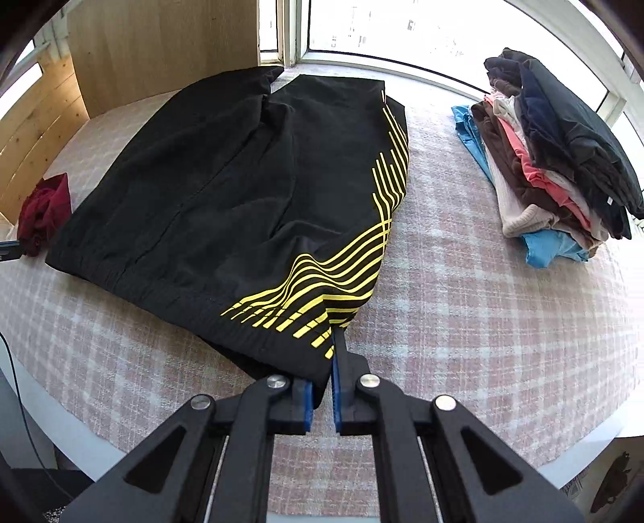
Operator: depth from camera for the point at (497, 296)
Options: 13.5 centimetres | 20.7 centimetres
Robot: 20.7 centimetres
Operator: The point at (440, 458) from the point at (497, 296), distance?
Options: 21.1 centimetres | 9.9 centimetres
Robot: 21.1 centimetres
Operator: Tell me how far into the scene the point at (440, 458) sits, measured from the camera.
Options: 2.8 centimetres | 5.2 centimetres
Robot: 5.2 centimetres
